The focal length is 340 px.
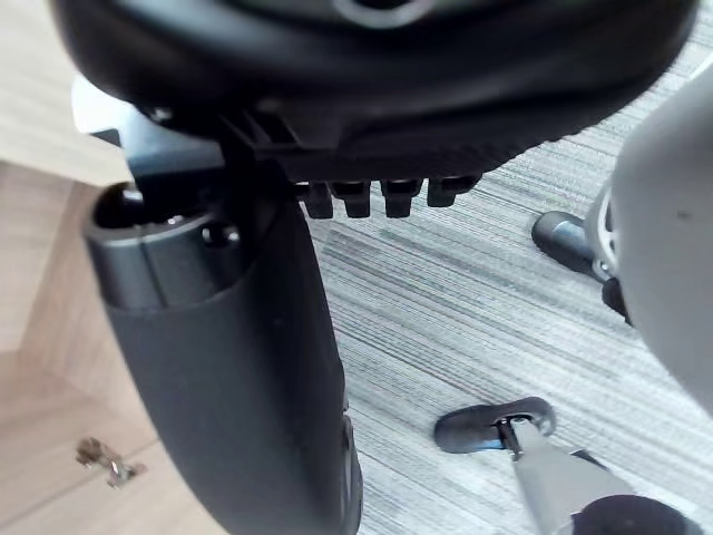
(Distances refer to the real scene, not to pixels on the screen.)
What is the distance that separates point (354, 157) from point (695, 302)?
0.194 metres

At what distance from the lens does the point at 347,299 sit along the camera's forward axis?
61.6 cm

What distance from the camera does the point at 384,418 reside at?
0.601 meters

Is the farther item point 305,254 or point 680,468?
point 680,468

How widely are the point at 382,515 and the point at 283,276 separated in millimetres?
696

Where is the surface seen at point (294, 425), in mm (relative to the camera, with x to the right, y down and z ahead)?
(-13, 29, 64)

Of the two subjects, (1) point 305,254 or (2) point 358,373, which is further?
(2) point 358,373

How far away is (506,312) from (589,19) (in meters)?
0.575

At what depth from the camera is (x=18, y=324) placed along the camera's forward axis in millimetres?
641

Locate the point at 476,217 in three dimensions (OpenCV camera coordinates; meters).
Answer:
(0.193, -0.093, 0.576)

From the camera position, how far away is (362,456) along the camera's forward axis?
608mm

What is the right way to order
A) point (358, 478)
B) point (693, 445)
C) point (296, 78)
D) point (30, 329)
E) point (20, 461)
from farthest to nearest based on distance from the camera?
point (30, 329) → point (693, 445) → point (20, 461) → point (358, 478) → point (296, 78)

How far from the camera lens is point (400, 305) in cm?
59.8

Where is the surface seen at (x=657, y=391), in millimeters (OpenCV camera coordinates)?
(462, 189, 523)

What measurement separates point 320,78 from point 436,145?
25 millimetres

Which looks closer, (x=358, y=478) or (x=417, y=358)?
(x=358, y=478)

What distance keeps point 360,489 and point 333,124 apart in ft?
0.358

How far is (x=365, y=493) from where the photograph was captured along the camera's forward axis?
0.605m

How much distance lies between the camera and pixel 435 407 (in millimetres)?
586

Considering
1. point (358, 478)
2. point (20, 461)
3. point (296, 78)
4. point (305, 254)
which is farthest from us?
point (20, 461)

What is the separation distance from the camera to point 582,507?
1.024ft

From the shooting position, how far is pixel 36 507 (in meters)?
0.400

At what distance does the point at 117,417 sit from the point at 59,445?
0.338 ft
